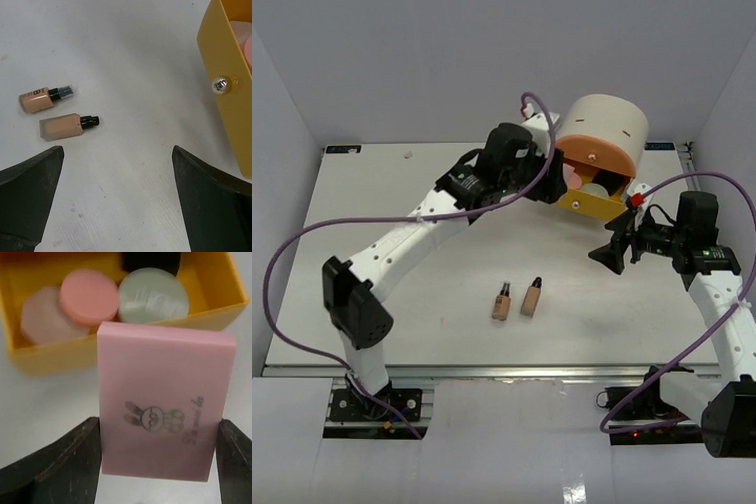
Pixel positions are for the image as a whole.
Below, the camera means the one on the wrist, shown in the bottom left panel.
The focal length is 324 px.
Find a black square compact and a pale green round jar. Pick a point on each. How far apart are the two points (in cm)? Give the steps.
Black square compact: pixel (151, 252), depth ≈ 35.5 cm
Pale green round jar: pixel (153, 294), depth ≈ 33.7 cm
Offset in the image plane ≈ 5.3 cm
Depth offset = 35.5 − 33.7 = 1.8 cm
Total distance = √(offset in the image plane² + depth offset²) = √(5.3² + 1.8²) = 5.6 cm
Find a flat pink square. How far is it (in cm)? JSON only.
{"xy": [165, 395], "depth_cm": 12.7}
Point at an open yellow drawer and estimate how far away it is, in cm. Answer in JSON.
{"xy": [54, 357], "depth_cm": 28.0}
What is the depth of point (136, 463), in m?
0.14
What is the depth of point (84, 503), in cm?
11.5
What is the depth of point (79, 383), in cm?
42.6
